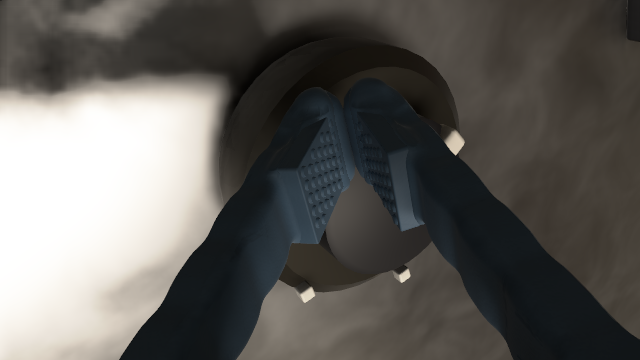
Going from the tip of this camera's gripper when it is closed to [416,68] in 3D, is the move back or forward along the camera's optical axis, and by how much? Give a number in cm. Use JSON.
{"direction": "forward", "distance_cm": 4.2}

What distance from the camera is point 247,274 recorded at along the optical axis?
0.122 metres

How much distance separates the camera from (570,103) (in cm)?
33.7

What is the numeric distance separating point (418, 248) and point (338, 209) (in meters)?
0.050

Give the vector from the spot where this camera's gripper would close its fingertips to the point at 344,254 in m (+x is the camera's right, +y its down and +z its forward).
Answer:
(0.000, 0.045, 0.030)

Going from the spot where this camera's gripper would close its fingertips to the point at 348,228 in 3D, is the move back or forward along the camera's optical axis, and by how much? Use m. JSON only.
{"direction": "forward", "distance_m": 0.026}

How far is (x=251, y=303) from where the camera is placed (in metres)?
0.123

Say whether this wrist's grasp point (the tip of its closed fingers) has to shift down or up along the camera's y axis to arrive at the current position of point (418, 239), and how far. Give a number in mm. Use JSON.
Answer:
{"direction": "down", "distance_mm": 41}

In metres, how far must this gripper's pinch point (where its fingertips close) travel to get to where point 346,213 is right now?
0.037

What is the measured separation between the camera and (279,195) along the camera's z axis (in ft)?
0.456

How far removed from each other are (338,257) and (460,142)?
6.4 cm

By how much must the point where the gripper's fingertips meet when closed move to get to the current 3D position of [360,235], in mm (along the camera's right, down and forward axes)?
(6, 38, 31)

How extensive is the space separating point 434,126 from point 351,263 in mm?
61

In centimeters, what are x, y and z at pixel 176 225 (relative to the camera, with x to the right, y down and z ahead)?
(-5.9, 1.9, 22.4)

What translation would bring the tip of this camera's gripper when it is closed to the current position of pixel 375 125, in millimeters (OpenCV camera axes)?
(5, 2, -30)

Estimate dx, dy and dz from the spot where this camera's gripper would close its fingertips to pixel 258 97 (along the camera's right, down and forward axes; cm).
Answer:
(-3.2, -1.4, 3.0)

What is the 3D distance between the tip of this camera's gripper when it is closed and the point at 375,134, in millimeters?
34

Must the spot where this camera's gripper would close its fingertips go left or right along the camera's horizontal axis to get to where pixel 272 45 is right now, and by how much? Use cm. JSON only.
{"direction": "left", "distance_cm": 2.8}

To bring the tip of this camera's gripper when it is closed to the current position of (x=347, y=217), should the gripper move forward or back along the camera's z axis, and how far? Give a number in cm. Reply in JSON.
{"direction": "forward", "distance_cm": 2.4}

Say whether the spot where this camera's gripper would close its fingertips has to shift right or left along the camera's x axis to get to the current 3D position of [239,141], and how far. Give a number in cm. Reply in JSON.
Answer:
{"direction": "left", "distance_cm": 3.9}
